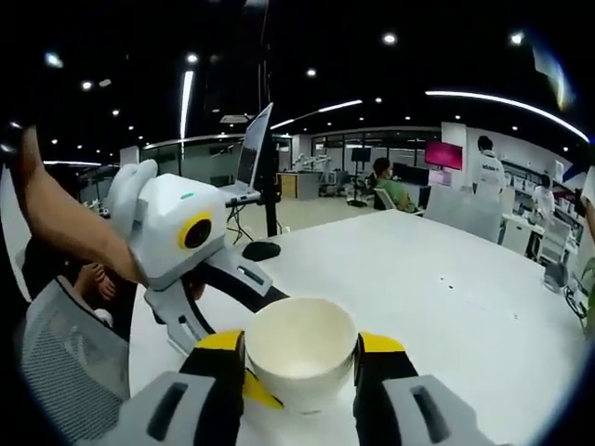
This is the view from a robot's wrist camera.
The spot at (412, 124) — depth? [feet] Looks like 12.8 feet.
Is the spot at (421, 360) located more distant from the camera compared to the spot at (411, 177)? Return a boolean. false
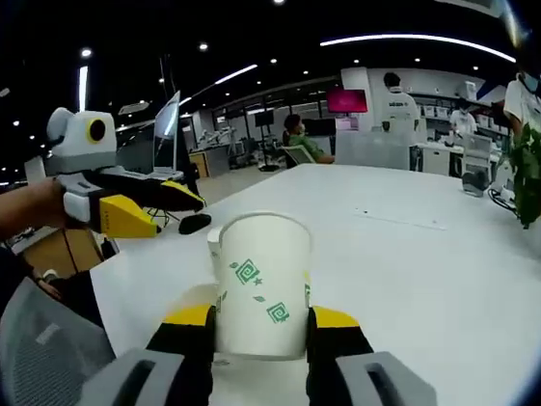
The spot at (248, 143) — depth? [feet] Looks like 16.3 feet.
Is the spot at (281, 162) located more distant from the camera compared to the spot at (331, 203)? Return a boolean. true
